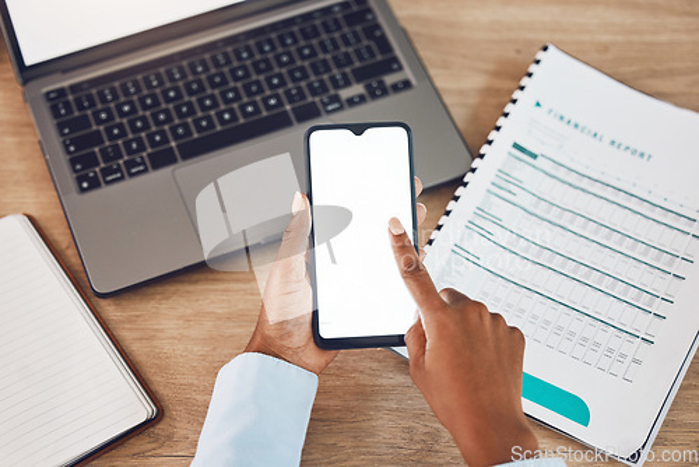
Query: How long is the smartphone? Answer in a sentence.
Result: The longest visible dimension of the smartphone is 16.3 centimetres.
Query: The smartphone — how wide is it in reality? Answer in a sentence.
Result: Width-wise, the smartphone comes in at 7.7 centimetres.
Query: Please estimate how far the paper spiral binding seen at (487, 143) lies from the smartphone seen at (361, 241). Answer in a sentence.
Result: The estimated distance from the smartphone seen at (361, 241) to the paper spiral binding seen at (487, 143) is 14.9 centimetres.
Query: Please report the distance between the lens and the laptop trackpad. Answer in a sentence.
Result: Seen from the camera, the laptop trackpad lies at a depth of 74.6 centimetres.
